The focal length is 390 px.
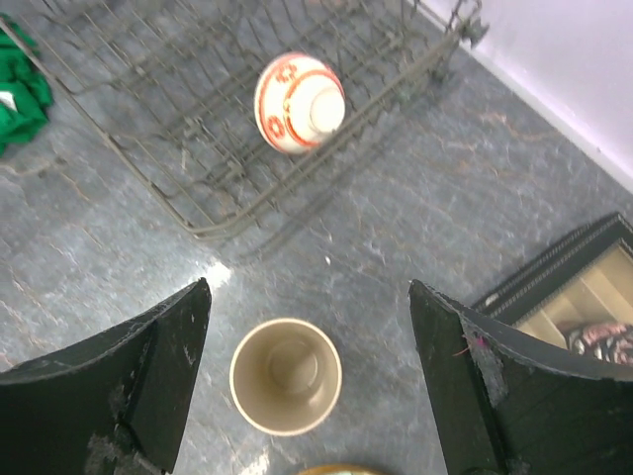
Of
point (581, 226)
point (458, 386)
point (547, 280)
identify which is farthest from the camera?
point (581, 226)

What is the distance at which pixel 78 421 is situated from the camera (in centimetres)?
6.7

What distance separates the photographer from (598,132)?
0.50 meters

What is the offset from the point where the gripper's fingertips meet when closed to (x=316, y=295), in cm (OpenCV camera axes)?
(0.5, 4.5, 29.7)

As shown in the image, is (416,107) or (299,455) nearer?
(299,455)

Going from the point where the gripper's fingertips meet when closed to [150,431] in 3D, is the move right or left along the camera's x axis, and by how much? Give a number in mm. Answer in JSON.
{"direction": "left", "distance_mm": 39}

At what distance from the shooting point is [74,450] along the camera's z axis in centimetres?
6.7

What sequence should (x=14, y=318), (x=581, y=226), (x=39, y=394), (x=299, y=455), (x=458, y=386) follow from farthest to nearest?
1. (x=581, y=226)
2. (x=14, y=318)
3. (x=299, y=455)
4. (x=458, y=386)
5. (x=39, y=394)

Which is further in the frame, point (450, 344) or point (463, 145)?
point (463, 145)

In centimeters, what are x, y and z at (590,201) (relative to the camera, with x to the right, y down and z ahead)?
(35.0, -4.7, 48.4)

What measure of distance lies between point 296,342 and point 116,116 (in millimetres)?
371

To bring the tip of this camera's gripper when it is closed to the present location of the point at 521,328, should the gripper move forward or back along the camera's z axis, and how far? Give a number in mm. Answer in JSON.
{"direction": "forward", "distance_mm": 221}

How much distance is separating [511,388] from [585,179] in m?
0.53

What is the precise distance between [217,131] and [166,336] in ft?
1.42

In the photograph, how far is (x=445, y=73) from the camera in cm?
49.8

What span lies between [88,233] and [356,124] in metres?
0.35

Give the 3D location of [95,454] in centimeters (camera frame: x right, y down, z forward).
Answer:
(-4.1, 4.1, 7.2)

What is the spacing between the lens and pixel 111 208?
468 mm

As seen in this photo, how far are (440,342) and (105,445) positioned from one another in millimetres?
89

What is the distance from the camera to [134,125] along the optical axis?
49.8 centimetres

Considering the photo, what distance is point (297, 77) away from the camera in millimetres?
402

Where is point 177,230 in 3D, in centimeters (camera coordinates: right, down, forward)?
(-16.4, -1.0, 46.3)

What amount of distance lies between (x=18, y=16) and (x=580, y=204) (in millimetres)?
793

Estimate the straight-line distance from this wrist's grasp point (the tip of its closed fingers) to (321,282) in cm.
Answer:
30.2

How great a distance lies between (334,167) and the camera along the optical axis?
19.25 inches

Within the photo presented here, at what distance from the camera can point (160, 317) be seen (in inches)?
4.20

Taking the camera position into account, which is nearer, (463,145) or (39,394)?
(39,394)
